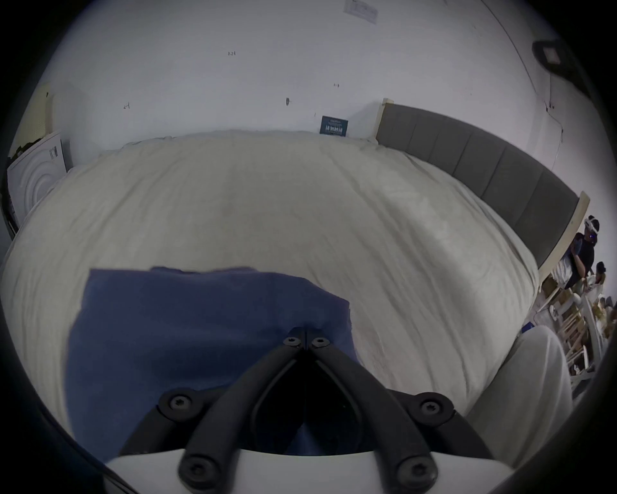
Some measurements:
<question>For the point at x=171, y=365 and the point at x=342, y=173, whose distance to the camera is larger?</question>
<answer>The point at x=342, y=173</answer>
<question>Guess how far the point at x=403, y=370 is from the lens.</question>
<answer>0.122 meters</answer>
<question>What depth would a depth sensor at the camera report for the point at x=360, y=252?</question>
<answer>0.215 meters</answer>
<question>how much deeper in the frame is the point at x=407, y=177 than the point at x=215, y=336</question>
<answer>0.370 meters</answer>
